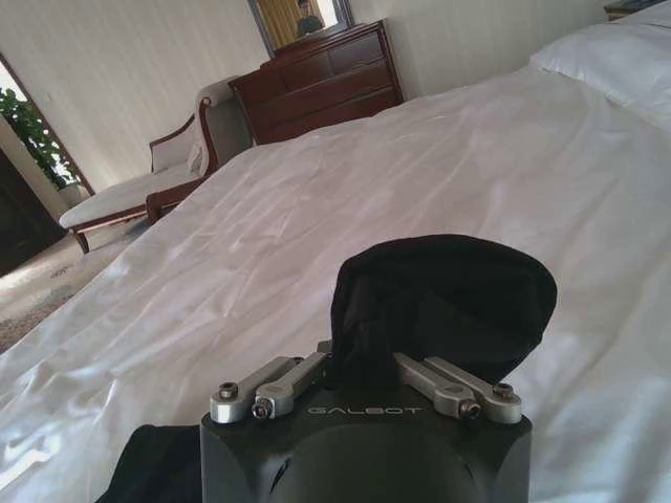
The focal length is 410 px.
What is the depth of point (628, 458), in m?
0.25
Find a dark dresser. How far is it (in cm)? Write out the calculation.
Location: (337, 79)
Endpoints: (243, 109), (393, 61)
Size in pixels = sqrt((393 - 243)**2 + (109 - 61)**2) = 157 px
Physical size ~ 112.7 cm
Distance = focal length * physical size / size in pixels = 410 * 112.7 / 157 = 294.3 cm
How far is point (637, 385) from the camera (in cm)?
27.9
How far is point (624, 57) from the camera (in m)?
0.82
